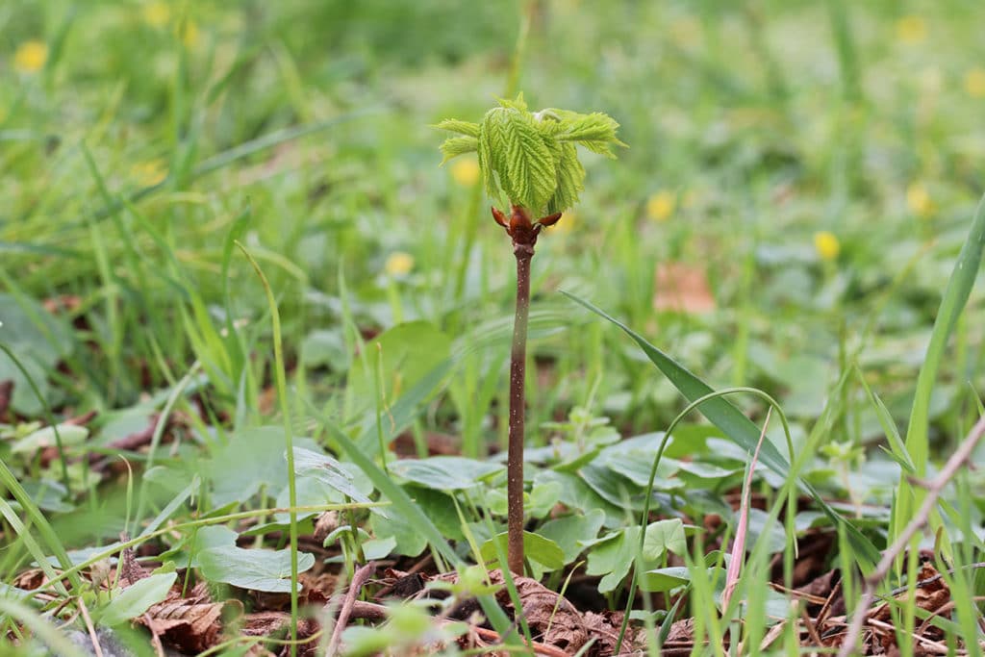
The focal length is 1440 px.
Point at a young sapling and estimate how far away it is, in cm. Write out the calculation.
Location: (542, 196)
Opposite edges: (510, 567), (522, 97)
Apparent size = √((522 − 510)² + (567 − 97)²) = 470 px
True size ≈ 15.2 cm
Distance = focal length × true size ÷ apparent size = 1440 × 15.2 ÷ 470 = 46.6 cm
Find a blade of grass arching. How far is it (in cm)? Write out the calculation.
Location: (733, 424)
Opposite edges: (562, 291), (877, 555)
Apparent size = √((877 − 562)² + (555 − 291)²) = 411 px
True size ≈ 14.8 cm
Distance = focal length × true size ÷ apparent size = 1440 × 14.8 ÷ 411 = 51.9 cm
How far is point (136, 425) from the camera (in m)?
0.66
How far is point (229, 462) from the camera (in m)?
0.58
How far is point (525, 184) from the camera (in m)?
0.46
